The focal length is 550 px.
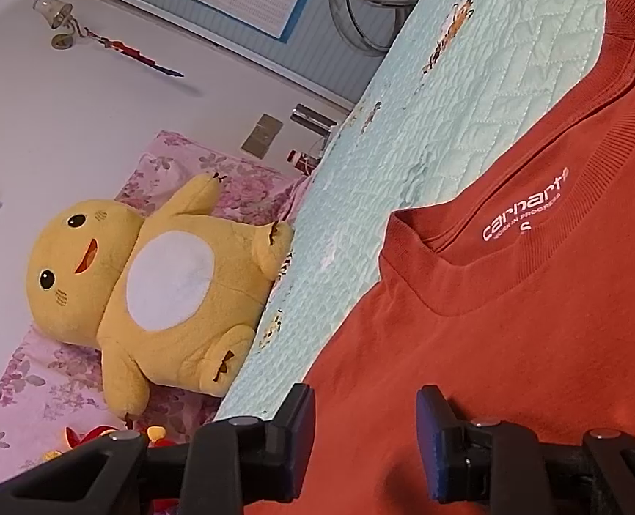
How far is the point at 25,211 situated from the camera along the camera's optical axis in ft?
5.107

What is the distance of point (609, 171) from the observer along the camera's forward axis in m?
0.127

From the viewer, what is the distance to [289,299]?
0.741 meters

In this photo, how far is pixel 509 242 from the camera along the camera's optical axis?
0.547ft

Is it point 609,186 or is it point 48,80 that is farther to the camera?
point 48,80

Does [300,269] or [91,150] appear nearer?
[300,269]

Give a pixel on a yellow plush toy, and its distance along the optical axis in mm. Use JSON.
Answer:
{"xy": [148, 294], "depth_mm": 1097}

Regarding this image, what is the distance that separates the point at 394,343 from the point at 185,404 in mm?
1050

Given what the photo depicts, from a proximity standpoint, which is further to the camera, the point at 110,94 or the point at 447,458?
the point at 110,94

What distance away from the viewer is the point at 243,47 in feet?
7.463

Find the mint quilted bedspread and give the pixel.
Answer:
(485, 82)

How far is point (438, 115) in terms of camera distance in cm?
37.1

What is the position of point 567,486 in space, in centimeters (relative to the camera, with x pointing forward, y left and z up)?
(7.7, -4.1, -3.8)

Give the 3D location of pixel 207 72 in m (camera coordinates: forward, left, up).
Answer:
(2.201, 0.477, 0.786)

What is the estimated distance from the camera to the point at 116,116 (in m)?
1.895

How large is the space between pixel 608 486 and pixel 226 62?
2.419 meters

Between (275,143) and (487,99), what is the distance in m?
1.740

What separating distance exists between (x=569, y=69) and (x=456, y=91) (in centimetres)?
16.9

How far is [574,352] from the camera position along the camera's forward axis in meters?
0.115
